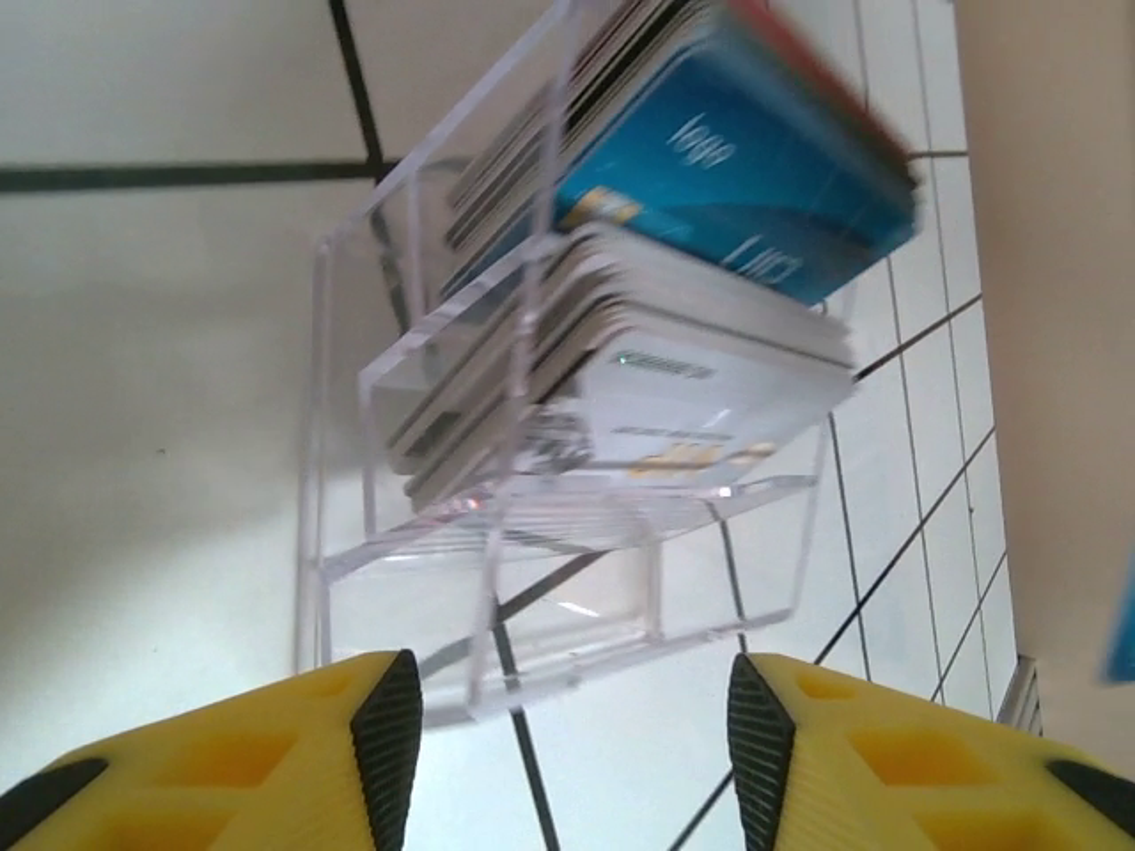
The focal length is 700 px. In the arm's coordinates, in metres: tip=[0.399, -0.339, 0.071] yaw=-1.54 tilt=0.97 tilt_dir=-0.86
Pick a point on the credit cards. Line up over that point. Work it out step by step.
Credit cards: at (710, 179)
Going straight down, the gripper lands at: (343, 627)
Offset right in the picture ≈ 0.016 m
Offset up in the picture ≈ 0.073 m
Picture right, in the arm's axes = (cos(yaw), sin(yaw)) = (cos(-1.54), sin(-1.54)) = (0.031, -1.000)
Picture up, in the arm's axes = (-sin(yaw), cos(yaw)) = (1.000, 0.031)
Move = offset right · picture right + offset up · picture up = 0.016 · (0.031, -1.000) + 0.073 · (1.000, 0.031) = (0.073, -0.014) m
New position = tip + move = (0.399, -0.339) + (0.073, -0.014) = (0.472, -0.353) m
Distance to move = √(0.073² + (-0.014)²) = 0.074 m
Lined up before moving (within 0.02 m)? 0.074 ≥ 0.02, so no
